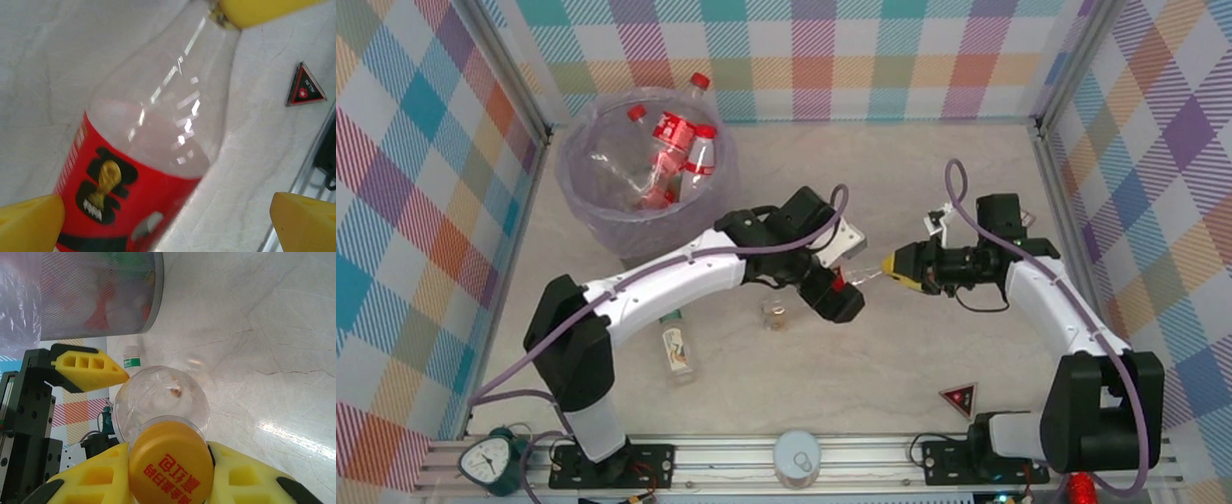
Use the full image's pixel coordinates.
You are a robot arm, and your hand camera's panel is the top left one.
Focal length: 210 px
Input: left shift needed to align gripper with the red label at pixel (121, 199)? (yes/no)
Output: yes
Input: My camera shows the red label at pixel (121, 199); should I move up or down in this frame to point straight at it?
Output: up
